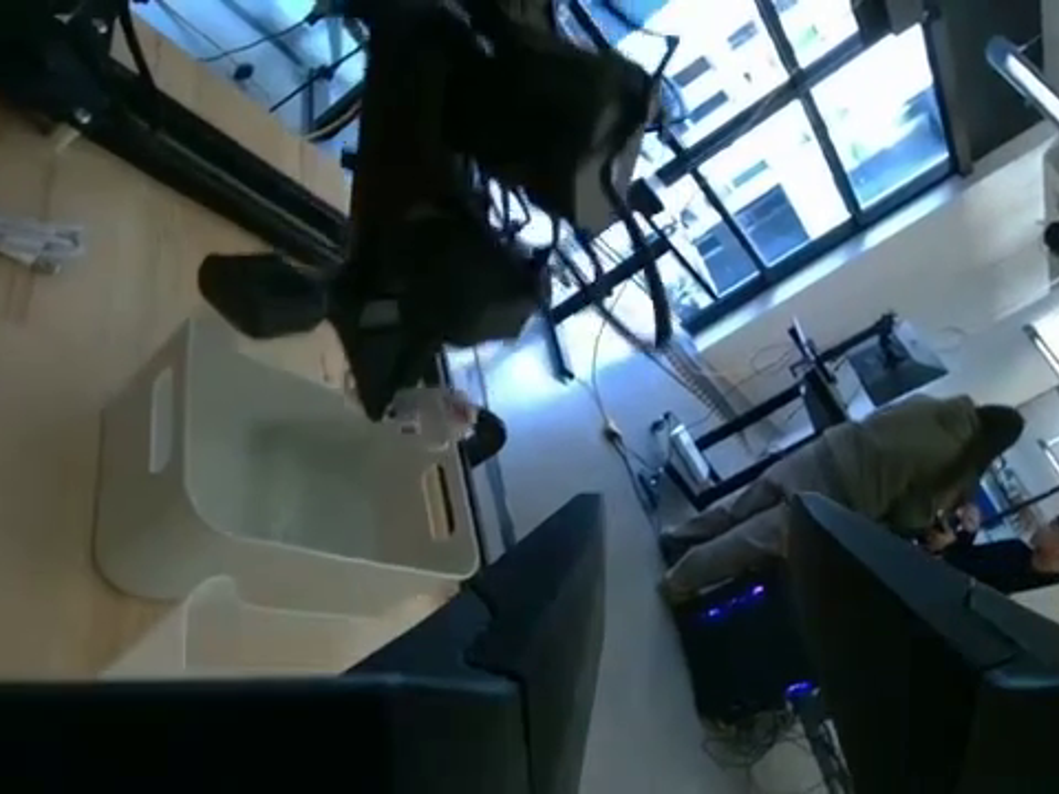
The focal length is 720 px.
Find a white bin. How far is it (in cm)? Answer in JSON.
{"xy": [261, 488], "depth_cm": 43.7}
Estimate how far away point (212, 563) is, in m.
0.33
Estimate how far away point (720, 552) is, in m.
2.98
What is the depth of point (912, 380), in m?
3.32
